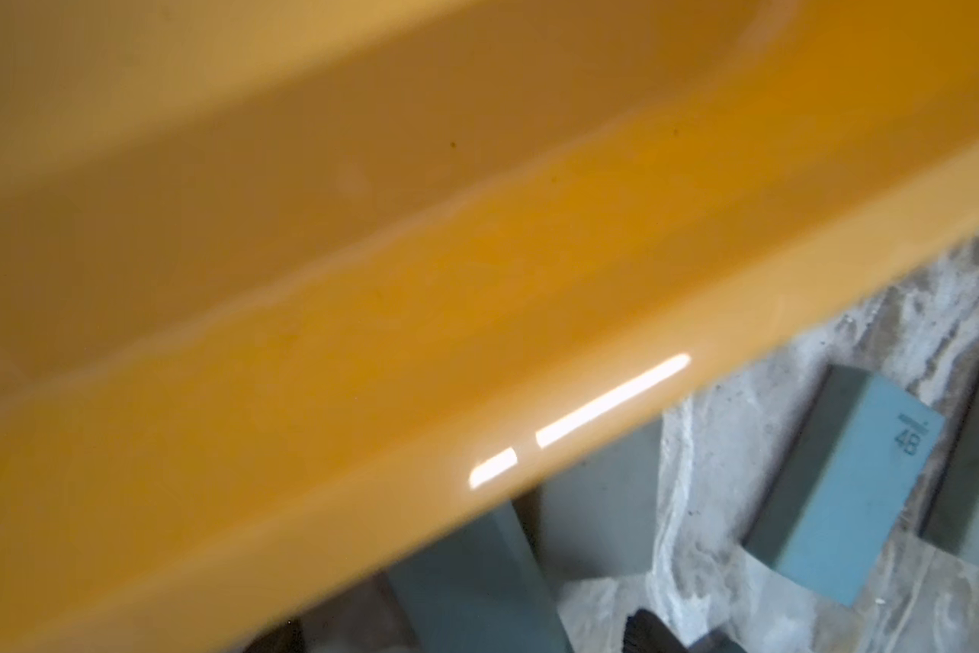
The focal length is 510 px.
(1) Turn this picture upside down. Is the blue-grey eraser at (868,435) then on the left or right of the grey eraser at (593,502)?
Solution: left
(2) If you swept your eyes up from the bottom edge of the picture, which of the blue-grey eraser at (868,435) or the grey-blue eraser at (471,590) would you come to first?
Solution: the grey-blue eraser
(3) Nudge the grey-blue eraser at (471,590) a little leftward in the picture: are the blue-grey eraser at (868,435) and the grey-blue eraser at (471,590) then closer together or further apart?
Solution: further apart
